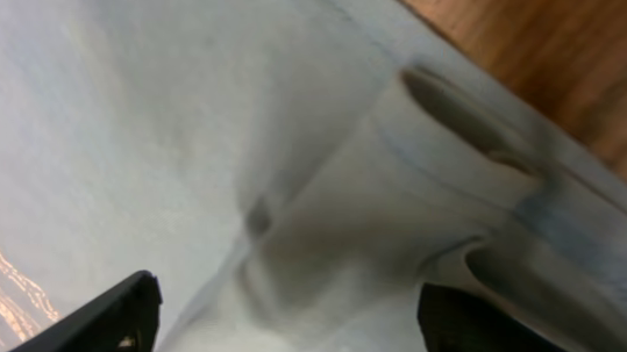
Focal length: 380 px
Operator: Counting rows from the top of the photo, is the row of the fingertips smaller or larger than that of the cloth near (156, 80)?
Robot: Larger
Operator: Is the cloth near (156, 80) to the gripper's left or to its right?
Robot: Left
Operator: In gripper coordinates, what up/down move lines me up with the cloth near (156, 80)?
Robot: Up by 4.3 cm
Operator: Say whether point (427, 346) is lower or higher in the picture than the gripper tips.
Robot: Lower
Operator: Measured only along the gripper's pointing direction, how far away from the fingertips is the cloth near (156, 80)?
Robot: Around 4.7 cm
